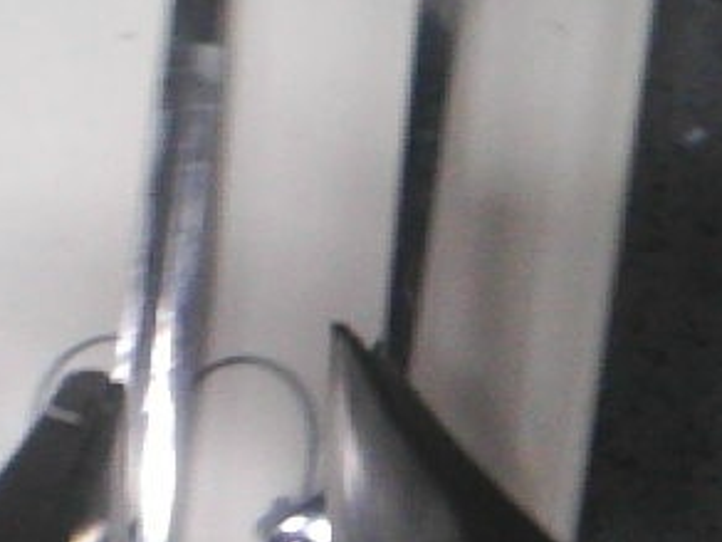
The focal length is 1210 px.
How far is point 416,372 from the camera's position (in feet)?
0.665

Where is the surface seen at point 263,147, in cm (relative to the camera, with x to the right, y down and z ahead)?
(-1.6, -2.0, 19.9)

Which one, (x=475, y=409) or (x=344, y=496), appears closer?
(x=344, y=496)

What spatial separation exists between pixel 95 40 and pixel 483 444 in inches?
3.58

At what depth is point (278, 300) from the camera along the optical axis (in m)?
0.202

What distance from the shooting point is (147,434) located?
0.204 meters

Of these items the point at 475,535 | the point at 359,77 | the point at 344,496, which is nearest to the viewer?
the point at 475,535

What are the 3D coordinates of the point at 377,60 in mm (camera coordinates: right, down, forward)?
(3, -34, 198)

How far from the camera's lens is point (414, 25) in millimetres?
196

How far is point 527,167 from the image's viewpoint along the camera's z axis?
199 millimetres

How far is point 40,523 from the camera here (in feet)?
0.279

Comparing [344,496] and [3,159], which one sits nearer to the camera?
[344,496]

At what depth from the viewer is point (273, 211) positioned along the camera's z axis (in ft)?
0.658

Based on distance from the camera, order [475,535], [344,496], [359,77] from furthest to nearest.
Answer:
[359,77], [344,496], [475,535]

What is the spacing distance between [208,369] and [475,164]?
55 mm

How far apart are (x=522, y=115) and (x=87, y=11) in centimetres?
7.3

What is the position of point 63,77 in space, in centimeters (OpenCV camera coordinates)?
(-5.0, -3.2, 19.8)

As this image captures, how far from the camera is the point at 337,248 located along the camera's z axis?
20.1 centimetres

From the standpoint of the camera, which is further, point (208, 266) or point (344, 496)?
point (208, 266)

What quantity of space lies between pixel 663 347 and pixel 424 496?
0.121 m

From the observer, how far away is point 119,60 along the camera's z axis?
197mm

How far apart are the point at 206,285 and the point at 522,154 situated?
0.056m

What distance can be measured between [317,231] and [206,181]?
20mm
